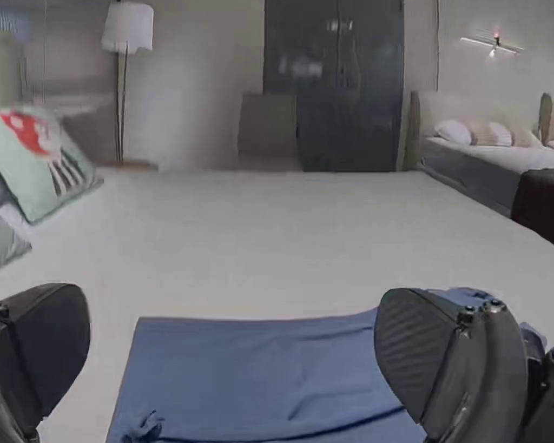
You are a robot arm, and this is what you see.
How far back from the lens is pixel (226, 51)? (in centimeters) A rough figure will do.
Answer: In this image, the depth of pixel (226, 51) is roughly 241 cm.
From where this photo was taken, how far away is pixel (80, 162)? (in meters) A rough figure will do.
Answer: From the lens, pixel (80, 162) is about 0.90 m away.
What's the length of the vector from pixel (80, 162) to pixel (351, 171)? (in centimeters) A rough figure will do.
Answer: The 3D distance between pixel (80, 162) and pixel (351, 171) comes to 263 cm.
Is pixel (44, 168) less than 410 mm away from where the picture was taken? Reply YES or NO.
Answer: NO
